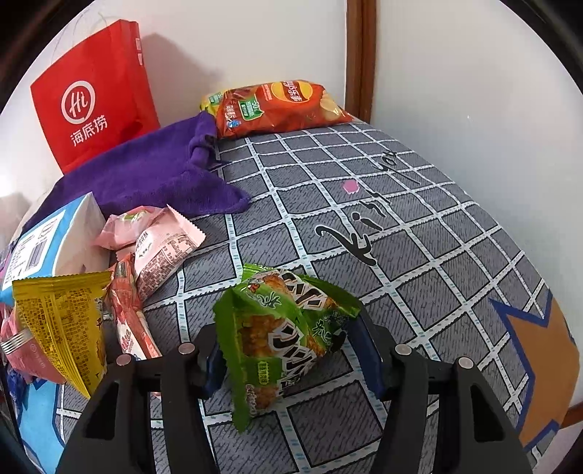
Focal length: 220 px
How far back from the lens is the point at x=460, y=138? Report lengths in centimeters. Number only.

27.3

Distance of the point at x=269, y=152 from the lens? Report lengths in centimeters. Number only.

24.8

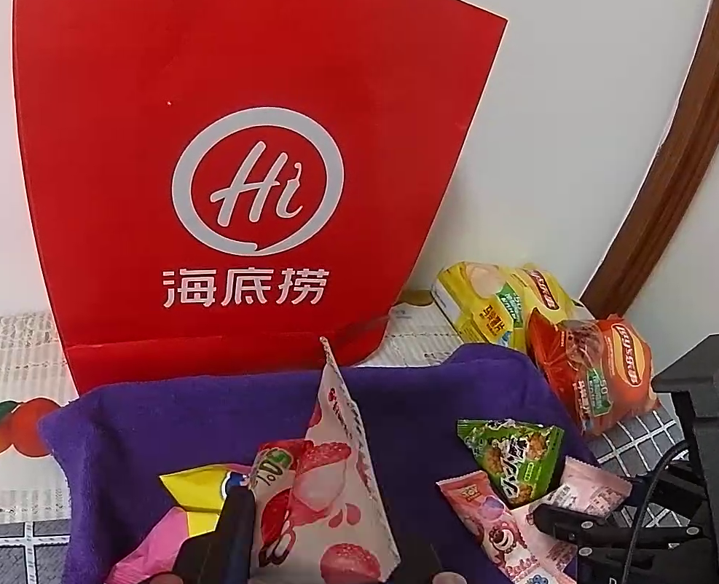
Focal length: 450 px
How far back from the lens is the point at x=87, y=420? Report lengths in centimeters. Number only.

20.6

Distance of the point at x=527, y=564 from the lens? Report lengths in centimeters. Number only.

21.8

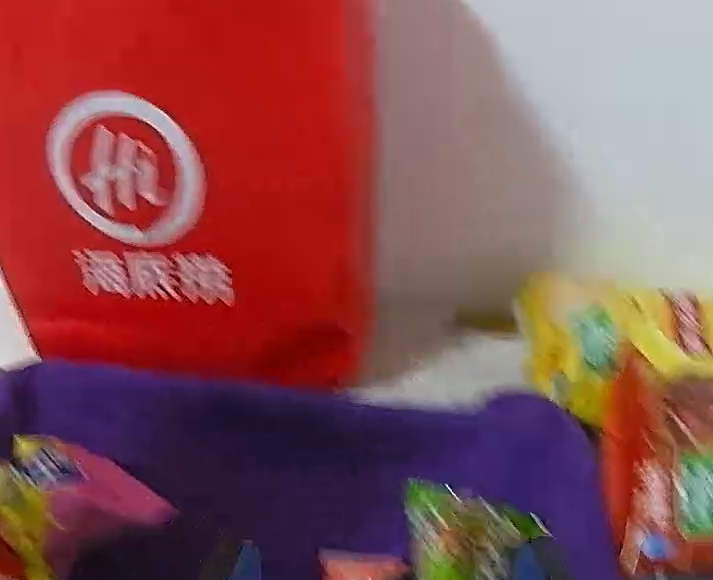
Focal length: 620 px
How far back from the lens is the point at x=485, y=261? Report lengths in centimeters. Number only.

44.0

Distance of the point at x=626, y=302 from the lens? Report lengths in centimeters. Number only.

35.8

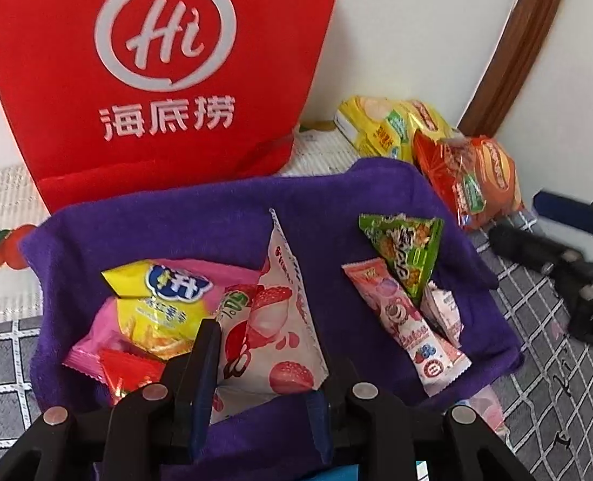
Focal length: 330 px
How far back from the lens is the point at x=98, y=266? Report lengths in centimeters. Number only.

20.6

Distance of the point at x=135, y=126 from the lens? Report lengths in centimeters. Number only.

20.1

